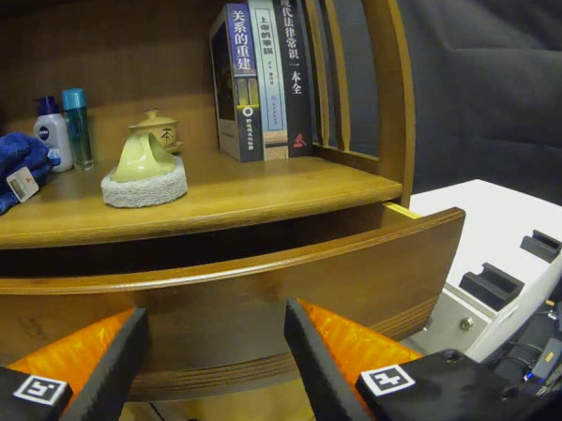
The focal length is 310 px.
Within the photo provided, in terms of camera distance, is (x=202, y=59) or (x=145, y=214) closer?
(x=145, y=214)

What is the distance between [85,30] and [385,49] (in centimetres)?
52.4

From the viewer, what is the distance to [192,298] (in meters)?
0.13

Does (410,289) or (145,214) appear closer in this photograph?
(410,289)

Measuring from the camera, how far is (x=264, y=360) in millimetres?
163

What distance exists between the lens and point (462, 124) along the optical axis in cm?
99.1

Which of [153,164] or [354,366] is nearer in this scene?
[354,366]

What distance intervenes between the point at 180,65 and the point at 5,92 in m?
0.36

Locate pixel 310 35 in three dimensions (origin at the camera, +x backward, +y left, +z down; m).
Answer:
(-0.348, -0.053, -0.263)

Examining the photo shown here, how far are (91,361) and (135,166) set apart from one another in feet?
0.63

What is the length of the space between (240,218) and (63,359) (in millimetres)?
160

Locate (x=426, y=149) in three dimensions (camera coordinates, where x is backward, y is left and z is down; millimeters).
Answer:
(-1123, -599, -260)

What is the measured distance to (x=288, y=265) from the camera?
0.475 feet

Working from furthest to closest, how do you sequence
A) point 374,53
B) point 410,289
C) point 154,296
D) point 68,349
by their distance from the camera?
point 374,53
point 410,289
point 154,296
point 68,349

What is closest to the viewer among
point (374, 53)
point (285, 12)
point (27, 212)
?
point (27, 212)

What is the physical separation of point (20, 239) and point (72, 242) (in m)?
0.04

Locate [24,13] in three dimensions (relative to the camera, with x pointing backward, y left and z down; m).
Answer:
(-0.313, 0.472, -0.447)

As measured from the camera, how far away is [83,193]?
0.895 feet

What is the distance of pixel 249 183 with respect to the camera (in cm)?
29.3

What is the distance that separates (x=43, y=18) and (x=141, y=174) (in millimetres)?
519

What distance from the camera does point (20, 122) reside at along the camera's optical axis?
15.77 inches

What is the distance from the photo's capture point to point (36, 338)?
111mm

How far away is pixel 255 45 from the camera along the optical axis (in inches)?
13.44
